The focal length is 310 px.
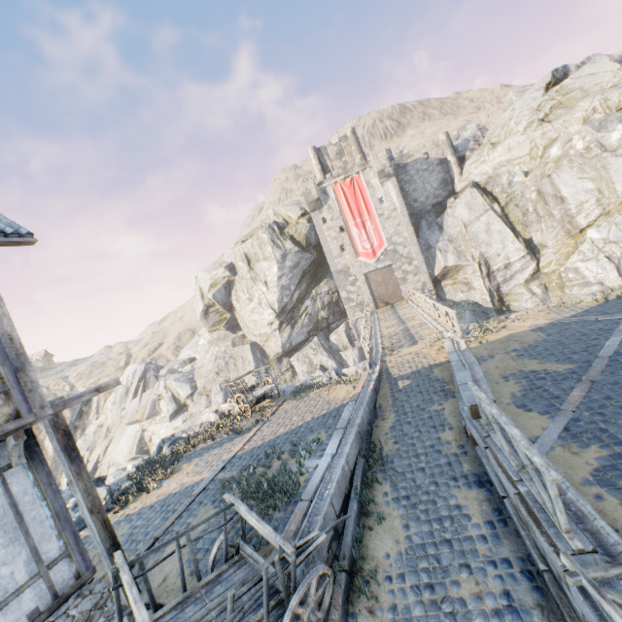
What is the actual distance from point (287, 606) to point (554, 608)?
4.34 metres

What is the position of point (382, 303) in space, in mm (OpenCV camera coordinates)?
(7479, -763, 32562)

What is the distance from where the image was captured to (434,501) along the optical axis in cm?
743

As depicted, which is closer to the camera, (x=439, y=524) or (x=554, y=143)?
(x=439, y=524)

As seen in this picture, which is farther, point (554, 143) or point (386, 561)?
point (554, 143)

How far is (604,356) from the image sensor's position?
27.5 feet

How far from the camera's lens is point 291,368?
34531 millimetres

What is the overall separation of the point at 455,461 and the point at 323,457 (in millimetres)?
3507

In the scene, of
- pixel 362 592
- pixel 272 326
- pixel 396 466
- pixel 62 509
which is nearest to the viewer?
pixel 62 509

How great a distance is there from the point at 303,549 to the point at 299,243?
31992mm

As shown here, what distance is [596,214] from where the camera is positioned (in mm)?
21422

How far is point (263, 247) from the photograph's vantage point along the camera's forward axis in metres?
35.2

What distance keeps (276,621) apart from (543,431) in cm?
600

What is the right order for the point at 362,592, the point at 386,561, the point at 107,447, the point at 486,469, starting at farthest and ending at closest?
the point at 107,447
the point at 486,469
the point at 386,561
the point at 362,592

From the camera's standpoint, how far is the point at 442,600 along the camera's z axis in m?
5.65

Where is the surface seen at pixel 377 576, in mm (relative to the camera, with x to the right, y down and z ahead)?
(1374, 5485, 6418)

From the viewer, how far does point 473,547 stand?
245 inches

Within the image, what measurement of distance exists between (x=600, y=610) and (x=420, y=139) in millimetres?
81919

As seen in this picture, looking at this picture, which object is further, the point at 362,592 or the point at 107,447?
the point at 107,447

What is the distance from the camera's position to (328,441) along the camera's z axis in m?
9.30

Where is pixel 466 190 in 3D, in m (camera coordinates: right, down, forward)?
(15.14, -11.82, 30.38)

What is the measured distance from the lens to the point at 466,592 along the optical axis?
5.62 m

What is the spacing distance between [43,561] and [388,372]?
11.7 m
